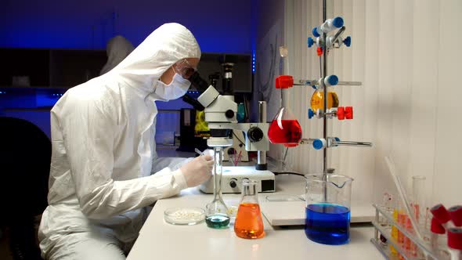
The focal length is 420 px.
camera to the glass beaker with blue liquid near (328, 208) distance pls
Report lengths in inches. The camera is 31.3 inches from the glass beaker with blue liquid near (328, 208).
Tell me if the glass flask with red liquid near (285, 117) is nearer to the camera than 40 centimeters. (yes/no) no
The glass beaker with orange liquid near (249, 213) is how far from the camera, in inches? It's about 31.5 inches away.
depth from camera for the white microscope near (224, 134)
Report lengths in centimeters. Its depth is about 112.3 centimeters.
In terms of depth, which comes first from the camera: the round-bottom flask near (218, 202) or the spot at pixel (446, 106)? That would be the spot at pixel (446, 106).
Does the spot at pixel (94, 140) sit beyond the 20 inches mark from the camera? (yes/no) yes
